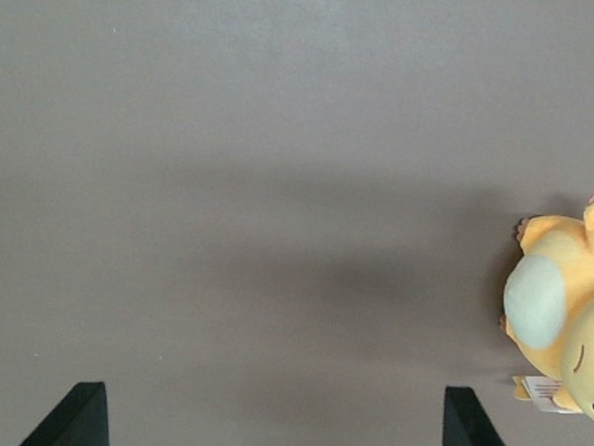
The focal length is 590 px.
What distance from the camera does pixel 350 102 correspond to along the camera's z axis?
1.812ft

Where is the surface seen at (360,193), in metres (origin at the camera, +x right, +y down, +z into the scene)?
(0.063, -0.029, 0.576)

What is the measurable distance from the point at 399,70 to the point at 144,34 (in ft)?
0.79

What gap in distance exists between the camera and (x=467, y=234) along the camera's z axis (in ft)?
1.91

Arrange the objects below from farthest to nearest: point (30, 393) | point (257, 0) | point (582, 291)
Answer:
point (30, 393)
point (257, 0)
point (582, 291)

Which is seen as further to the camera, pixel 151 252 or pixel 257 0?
pixel 151 252

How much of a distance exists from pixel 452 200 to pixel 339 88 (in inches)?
6.17

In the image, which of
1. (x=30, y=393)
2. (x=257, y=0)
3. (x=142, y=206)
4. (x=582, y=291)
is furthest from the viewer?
(x=30, y=393)

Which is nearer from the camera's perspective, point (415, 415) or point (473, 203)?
point (473, 203)

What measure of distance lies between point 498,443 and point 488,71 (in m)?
0.48

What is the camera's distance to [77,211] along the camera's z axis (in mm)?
592

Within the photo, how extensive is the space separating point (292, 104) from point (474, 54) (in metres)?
0.18

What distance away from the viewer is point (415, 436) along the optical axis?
2.114 ft

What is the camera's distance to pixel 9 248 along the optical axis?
0.60 metres

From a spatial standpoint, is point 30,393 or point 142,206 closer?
point 142,206

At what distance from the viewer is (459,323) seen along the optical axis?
0.61 m

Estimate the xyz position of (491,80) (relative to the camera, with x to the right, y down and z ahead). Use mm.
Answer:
(183, -134, 540)

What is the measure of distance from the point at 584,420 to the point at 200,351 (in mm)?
447

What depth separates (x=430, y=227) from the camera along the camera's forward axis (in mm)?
583

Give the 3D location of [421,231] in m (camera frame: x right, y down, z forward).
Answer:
(0.124, 0.009, 0.584)

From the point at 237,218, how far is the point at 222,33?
7.03 inches

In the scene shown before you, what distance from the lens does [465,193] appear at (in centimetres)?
57.0

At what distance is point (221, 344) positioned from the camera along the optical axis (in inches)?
24.62
